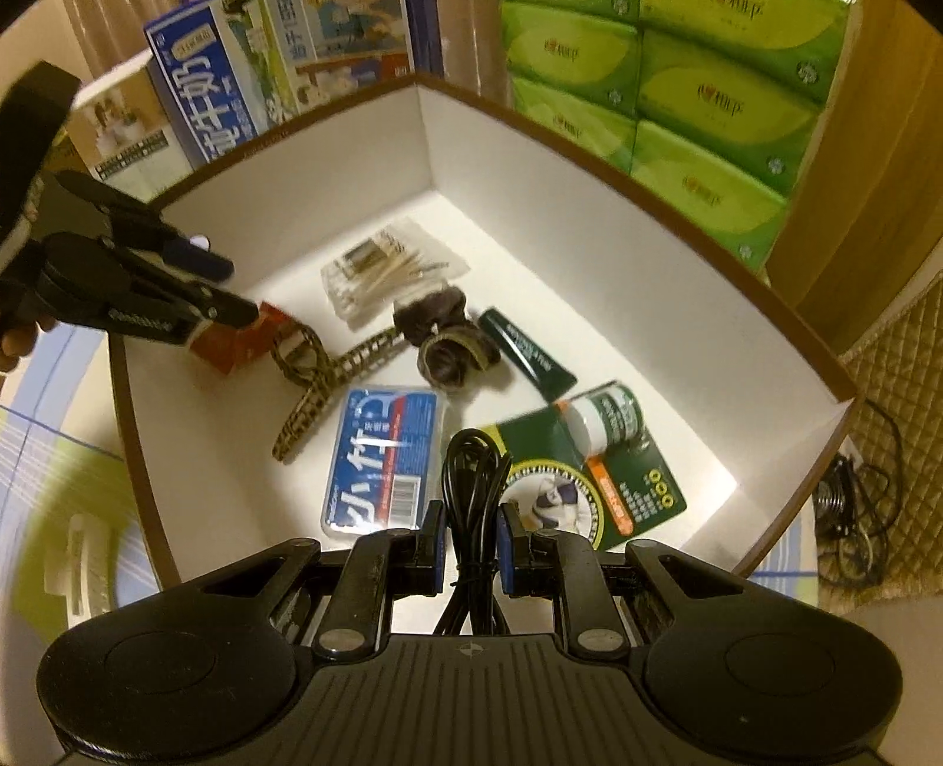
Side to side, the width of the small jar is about 40 mm.
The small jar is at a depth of 220 mm.
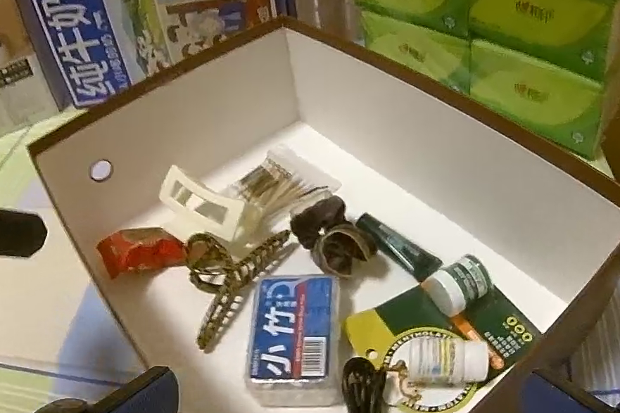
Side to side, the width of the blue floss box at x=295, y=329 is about 55 mm.
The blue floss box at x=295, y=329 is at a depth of 324 mm.
